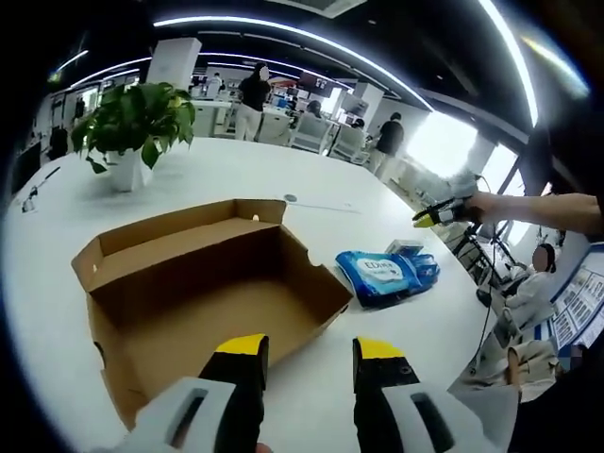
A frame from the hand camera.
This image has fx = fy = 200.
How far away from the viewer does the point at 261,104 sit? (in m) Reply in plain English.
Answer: 2.02 metres, roughly.
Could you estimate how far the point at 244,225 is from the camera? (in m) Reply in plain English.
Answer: The camera is 0.31 metres from the point at 244,225.
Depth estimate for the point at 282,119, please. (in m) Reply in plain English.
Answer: That's 2.40 metres.
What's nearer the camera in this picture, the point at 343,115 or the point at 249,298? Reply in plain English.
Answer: The point at 249,298 sits closer.
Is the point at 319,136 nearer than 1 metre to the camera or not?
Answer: No.
